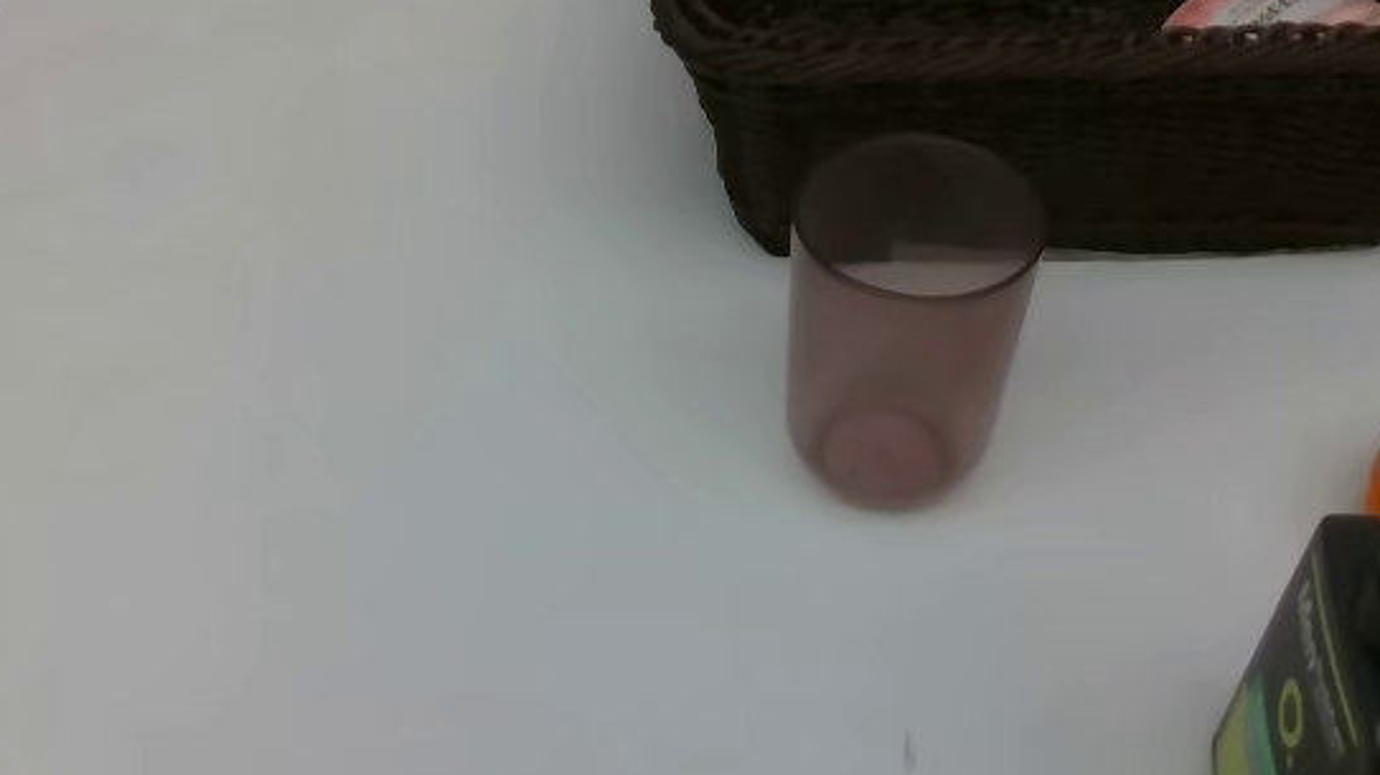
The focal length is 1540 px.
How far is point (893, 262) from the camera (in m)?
0.43
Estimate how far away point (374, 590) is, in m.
0.45
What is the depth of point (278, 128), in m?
0.58
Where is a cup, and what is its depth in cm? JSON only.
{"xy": [908, 318], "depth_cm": 39.8}
